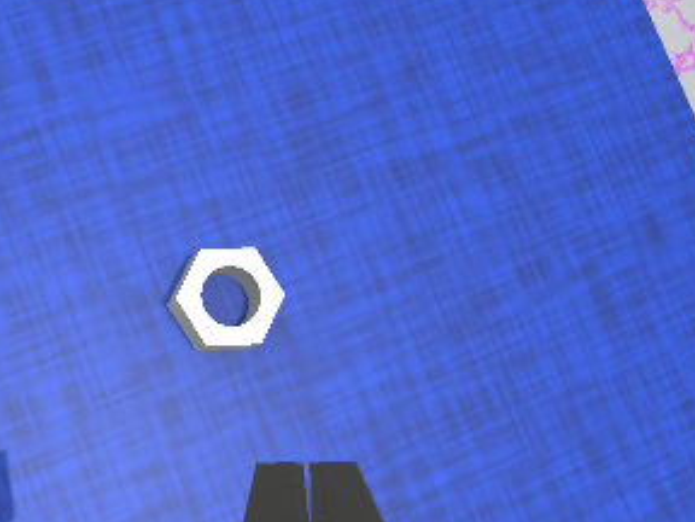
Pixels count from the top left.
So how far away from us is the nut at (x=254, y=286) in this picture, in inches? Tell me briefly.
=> The nut at (x=254, y=286) sits about 15.4 inches away.
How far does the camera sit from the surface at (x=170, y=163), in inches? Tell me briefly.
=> Depth: 15.8 inches.
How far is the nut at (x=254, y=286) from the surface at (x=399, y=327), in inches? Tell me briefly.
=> I'd say 2.3 inches.
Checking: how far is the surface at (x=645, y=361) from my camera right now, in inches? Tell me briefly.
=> 17.7 inches, roughly.
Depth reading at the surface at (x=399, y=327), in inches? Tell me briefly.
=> That's 16.5 inches.
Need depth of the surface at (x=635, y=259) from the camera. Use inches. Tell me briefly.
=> That's 17.9 inches.
